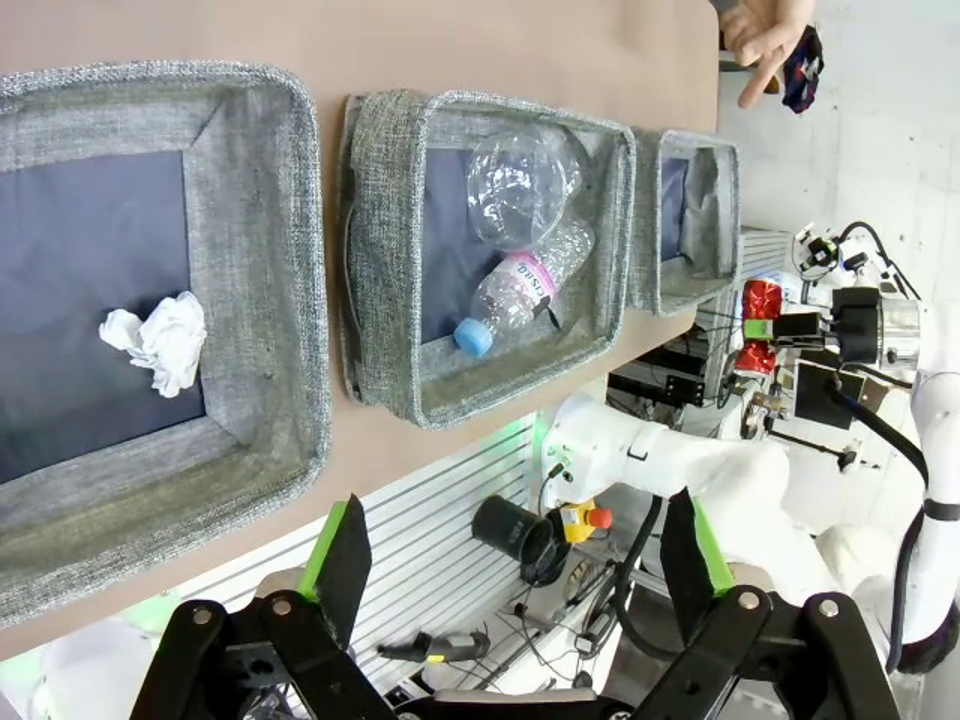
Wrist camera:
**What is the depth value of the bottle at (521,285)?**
0.451 m

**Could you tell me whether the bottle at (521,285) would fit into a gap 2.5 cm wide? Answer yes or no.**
no

